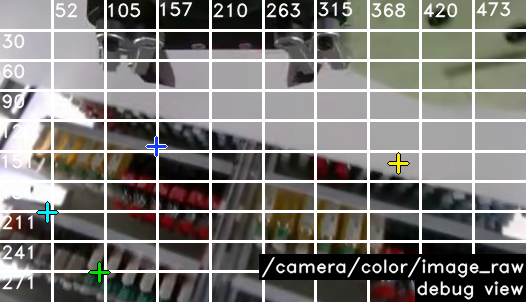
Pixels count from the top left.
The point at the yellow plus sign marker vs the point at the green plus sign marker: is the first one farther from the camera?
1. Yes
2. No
2
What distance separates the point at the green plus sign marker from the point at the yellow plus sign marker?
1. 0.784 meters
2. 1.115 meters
2
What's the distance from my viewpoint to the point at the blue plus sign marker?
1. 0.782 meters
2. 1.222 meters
2
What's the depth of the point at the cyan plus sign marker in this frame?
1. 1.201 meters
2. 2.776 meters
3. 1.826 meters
1
